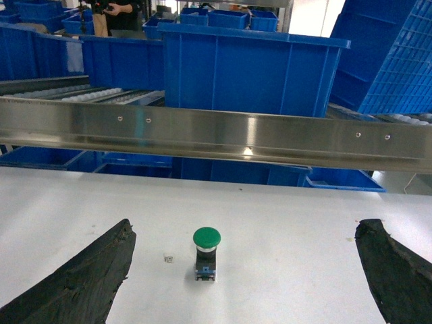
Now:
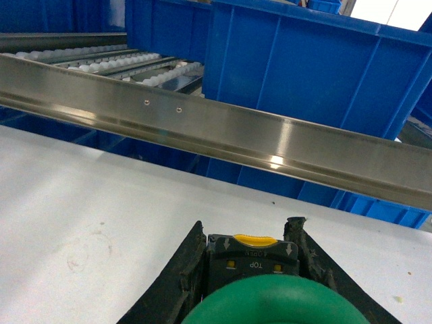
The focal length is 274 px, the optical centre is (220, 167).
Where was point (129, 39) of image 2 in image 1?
[91, 79]
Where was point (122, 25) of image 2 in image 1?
[82, 71]
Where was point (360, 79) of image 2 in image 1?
[285, 76]
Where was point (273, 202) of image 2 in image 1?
[240, 189]
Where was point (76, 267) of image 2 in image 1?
hidden
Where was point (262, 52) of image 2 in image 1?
[208, 65]
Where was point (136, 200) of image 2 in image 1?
[120, 205]
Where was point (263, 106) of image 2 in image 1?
[217, 107]
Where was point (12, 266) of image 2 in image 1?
[17, 269]
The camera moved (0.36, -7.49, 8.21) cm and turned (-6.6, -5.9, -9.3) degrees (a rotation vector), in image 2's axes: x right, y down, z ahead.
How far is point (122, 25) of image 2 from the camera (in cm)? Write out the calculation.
In image 1: (82, 71)
Lens distortion: small
Without the rotation = (82, 71) rotated by (6.6, 5.9, 9.3) degrees = (129, 20)
Parallax in x = 129 - 122 = 7 px, too small to triangulate
Estimated depth: about 110.0 cm
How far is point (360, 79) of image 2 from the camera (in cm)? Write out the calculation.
In image 1: (285, 76)
Lens distortion: small
Without the rotation = (285, 76) rotated by (6.6, 5.9, 9.3) degrees = (337, 51)
Parallax in y = 51 - 79 = -28 px
Pixels from centre = 51 - 167 = -116 px
Depth = (focal length * move down - pixels from centre * move ahead) / parallax = (274 * (-7.49) - (-116) * 8.21) / (-28) = (-2052.26 - (-952.36)) / (-28) = -1099.9 / (-28) = 39.3 cm
